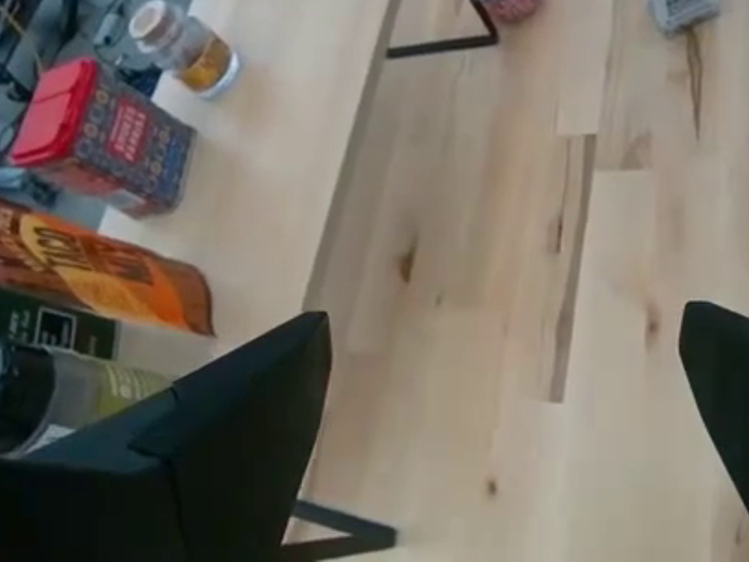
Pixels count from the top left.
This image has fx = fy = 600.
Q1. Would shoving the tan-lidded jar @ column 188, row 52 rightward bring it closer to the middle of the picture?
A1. Yes

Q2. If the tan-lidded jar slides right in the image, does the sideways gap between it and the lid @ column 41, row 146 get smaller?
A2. No

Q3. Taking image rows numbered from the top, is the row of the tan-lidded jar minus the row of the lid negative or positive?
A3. Negative

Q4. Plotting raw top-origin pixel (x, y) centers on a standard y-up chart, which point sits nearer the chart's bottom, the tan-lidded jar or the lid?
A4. The tan-lidded jar

